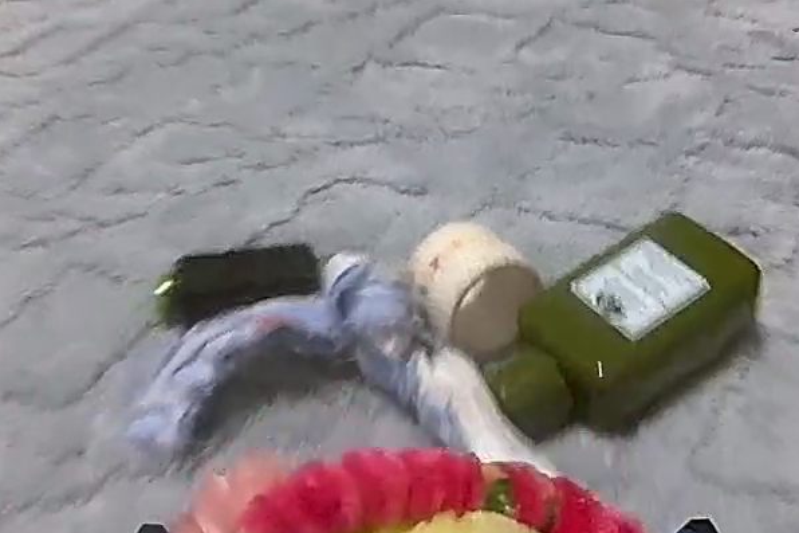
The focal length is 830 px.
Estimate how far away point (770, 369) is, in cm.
22.1
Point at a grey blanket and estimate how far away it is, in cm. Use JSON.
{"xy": [563, 105], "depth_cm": 33.3}
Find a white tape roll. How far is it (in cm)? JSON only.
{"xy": [476, 286], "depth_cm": 21.8}
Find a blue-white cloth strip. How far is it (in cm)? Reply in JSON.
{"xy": [374, 312], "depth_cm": 21.1}
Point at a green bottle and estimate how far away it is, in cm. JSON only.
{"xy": [630, 313], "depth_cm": 21.1}
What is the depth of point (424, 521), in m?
0.103
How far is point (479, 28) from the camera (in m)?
0.387
